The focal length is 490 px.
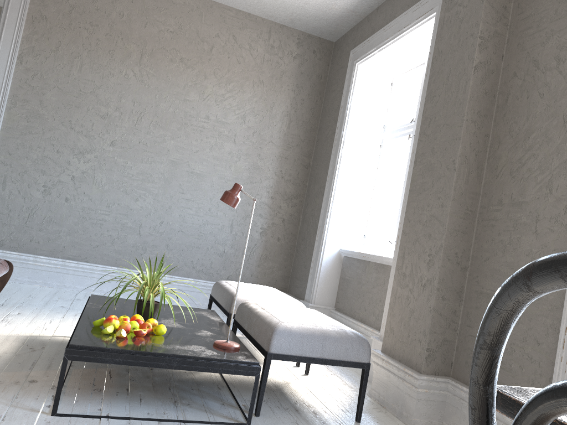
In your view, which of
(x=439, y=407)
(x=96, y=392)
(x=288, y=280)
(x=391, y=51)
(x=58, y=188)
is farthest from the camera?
(x=288, y=280)

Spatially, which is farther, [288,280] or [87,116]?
[288,280]

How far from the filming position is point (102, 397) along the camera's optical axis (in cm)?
230

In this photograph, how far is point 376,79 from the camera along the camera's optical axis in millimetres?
5056

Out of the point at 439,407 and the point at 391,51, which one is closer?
the point at 439,407

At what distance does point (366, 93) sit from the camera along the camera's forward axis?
16.5 feet

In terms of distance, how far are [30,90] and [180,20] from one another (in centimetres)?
165

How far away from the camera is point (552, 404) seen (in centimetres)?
37

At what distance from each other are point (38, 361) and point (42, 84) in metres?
3.20

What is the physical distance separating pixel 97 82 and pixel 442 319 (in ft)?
13.4

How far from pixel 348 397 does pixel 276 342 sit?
87 cm

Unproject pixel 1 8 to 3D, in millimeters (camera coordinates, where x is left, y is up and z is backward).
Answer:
(4153, 2794, -6715)

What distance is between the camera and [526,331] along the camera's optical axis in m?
2.35

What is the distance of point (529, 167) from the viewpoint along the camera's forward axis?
100 inches

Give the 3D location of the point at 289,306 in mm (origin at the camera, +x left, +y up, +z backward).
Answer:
(93, -593, -3081)

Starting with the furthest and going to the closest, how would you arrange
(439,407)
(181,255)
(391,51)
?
(181,255), (391,51), (439,407)

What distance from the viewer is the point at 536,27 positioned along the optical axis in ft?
8.85

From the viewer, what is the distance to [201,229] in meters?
5.32

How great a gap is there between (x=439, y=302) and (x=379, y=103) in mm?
2833

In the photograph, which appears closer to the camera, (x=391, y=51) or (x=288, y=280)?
(x=391, y=51)

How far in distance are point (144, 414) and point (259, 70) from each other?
4.18 meters

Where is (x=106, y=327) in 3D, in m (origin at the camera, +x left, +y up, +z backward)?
(0.93, -0.54, -2.30)

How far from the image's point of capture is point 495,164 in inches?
110
